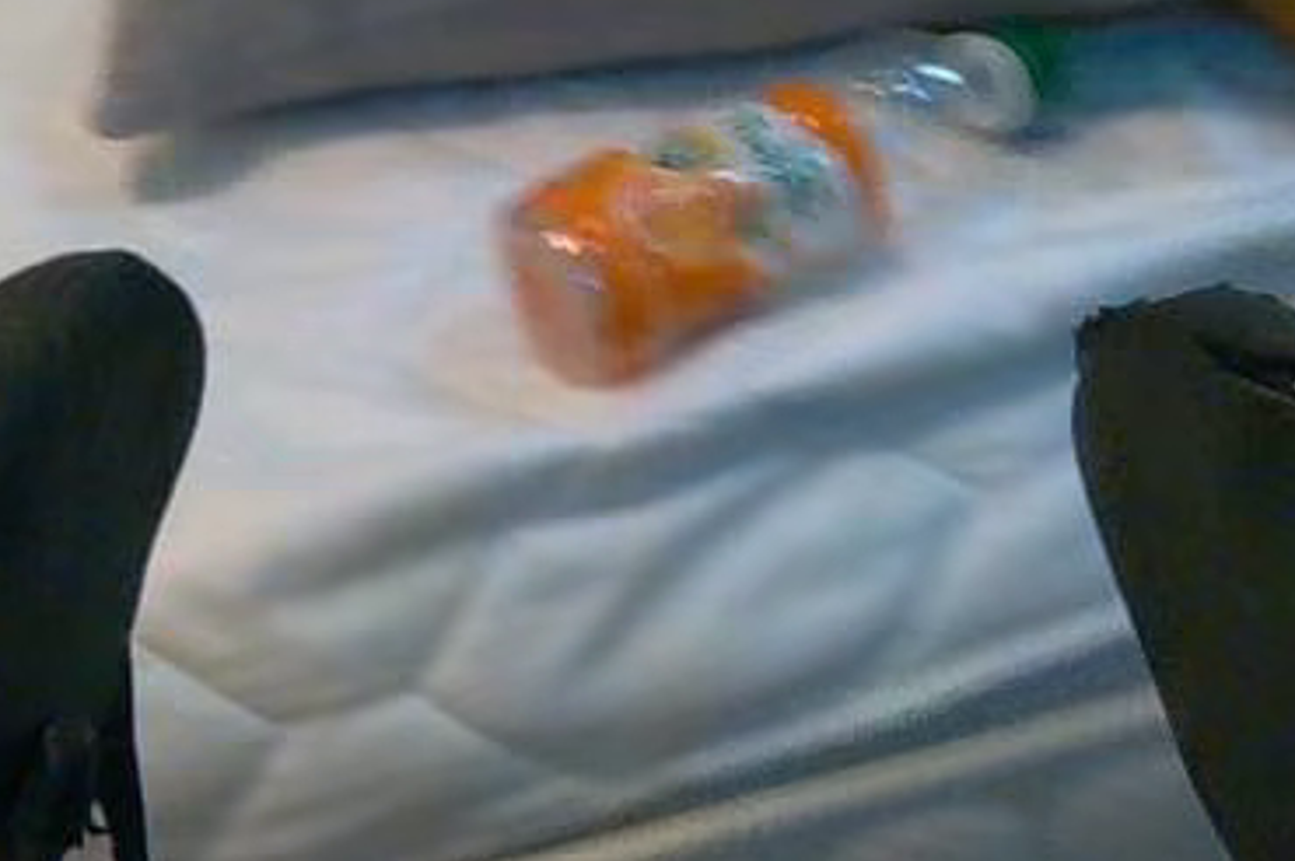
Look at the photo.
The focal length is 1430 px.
i need the depth for the orange juice bottle
36 cm
Longest side of the orange juice bottle — how long?
11 cm
open gripper how much for the orange juice bottle?
5 cm
